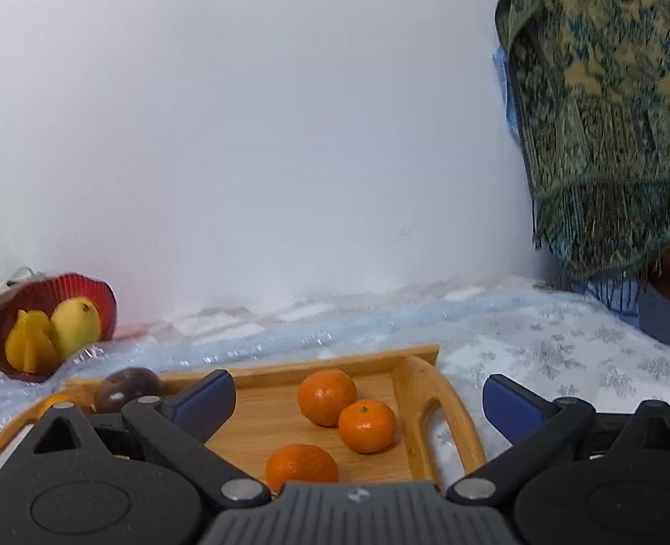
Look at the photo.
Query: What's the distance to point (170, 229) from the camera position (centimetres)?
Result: 66.5 centimeters
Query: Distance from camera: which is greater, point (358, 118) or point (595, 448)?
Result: point (358, 118)
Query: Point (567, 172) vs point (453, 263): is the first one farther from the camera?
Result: no
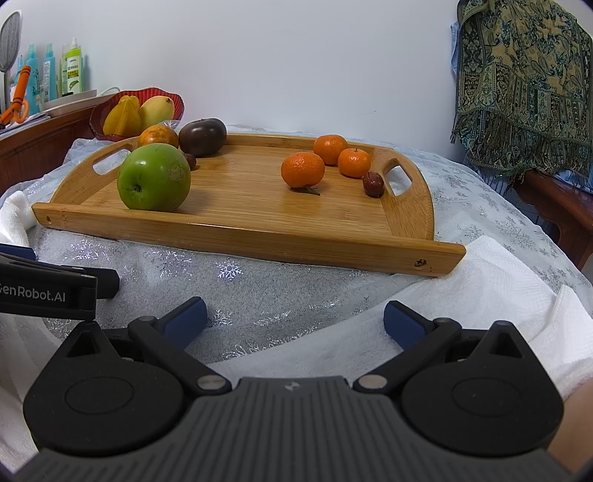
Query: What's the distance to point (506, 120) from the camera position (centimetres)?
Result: 49.9 centimeters
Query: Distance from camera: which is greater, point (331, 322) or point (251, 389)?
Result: point (331, 322)
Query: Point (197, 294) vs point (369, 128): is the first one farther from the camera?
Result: no
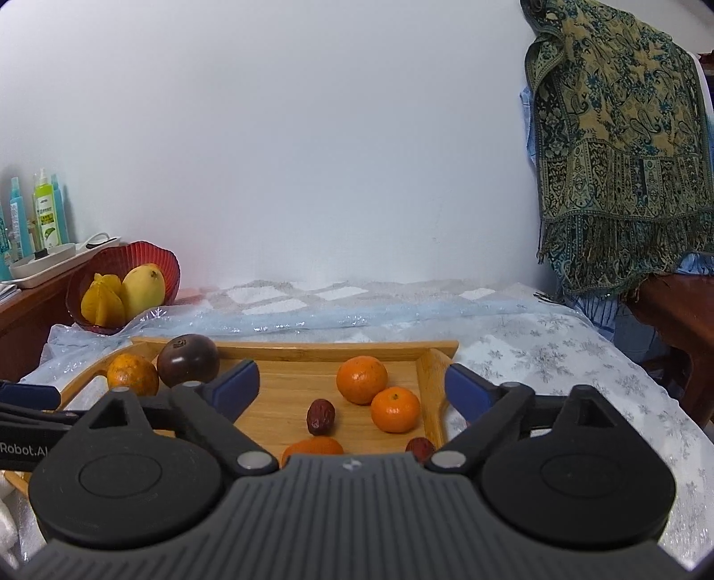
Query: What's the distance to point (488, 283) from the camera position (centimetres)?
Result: 61.0 centimeters
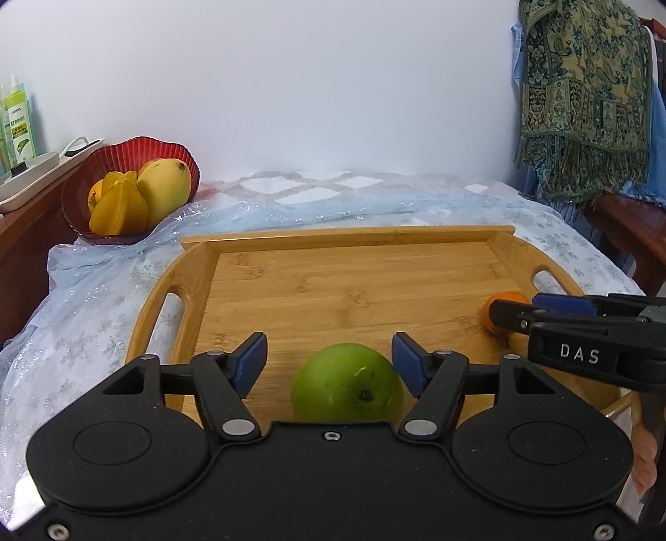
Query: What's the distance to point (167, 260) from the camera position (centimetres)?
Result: 31.9 centimeters
